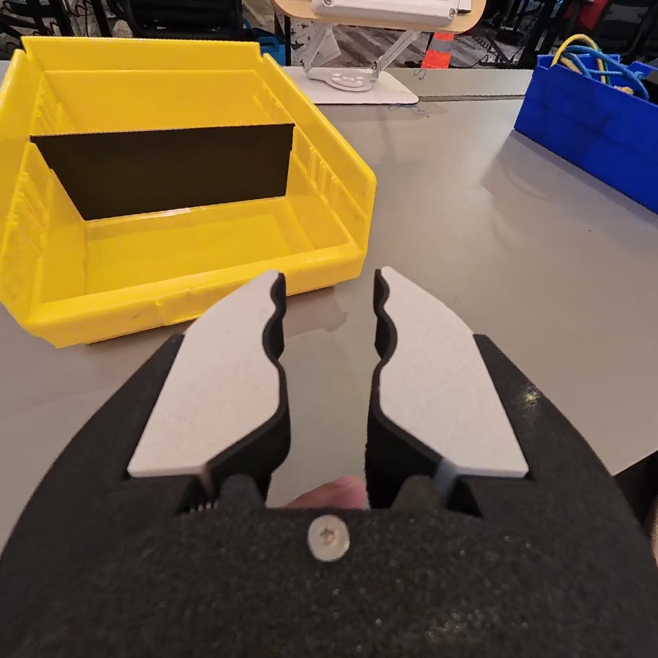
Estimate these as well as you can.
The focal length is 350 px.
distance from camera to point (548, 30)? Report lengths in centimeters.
roughly 284.8 cm

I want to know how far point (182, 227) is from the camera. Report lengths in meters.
roughly 0.312 m

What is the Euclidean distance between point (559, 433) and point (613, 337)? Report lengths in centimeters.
roughly 29.9 cm

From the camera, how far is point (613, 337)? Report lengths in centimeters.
roughly 29.3 cm

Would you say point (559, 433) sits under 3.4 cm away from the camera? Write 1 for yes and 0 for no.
0

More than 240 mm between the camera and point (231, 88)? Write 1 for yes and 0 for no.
1

